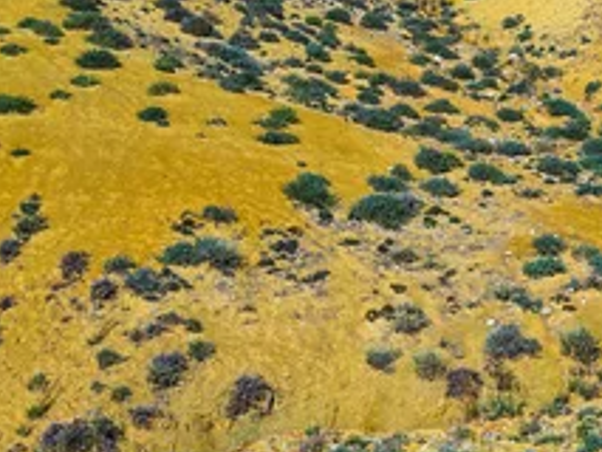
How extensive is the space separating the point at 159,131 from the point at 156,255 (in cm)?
659

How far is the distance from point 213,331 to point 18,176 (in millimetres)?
7870

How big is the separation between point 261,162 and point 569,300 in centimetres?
965

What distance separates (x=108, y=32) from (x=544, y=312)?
20325mm

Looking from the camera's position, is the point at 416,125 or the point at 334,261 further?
the point at 416,125

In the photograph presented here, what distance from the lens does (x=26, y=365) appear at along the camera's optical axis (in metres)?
23.0

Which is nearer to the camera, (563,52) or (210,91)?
(210,91)

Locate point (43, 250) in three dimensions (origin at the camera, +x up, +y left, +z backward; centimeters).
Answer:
(-51, 591, -2627)

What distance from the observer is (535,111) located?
39.5 meters

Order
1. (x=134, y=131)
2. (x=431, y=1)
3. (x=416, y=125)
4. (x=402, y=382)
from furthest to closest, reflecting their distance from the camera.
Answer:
(x=431, y=1) → (x=416, y=125) → (x=134, y=131) → (x=402, y=382)

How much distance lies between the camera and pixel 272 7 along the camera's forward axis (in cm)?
4794

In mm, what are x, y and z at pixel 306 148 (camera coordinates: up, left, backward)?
(2324, -184, -32817)

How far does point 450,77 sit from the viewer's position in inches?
1698

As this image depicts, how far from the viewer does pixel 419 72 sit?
4358 centimetres

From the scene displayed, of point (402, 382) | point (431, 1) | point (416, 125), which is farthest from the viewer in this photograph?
point (431, 1)

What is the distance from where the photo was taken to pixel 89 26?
1550 inches

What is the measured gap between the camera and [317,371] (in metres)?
23.3

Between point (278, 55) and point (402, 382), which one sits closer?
point (402, 382)

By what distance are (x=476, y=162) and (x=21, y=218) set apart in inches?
538

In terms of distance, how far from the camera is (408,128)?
37091 millimetres

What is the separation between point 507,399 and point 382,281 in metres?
4.78

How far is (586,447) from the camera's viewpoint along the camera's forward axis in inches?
753

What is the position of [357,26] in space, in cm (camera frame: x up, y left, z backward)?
(877, -249, -4804)
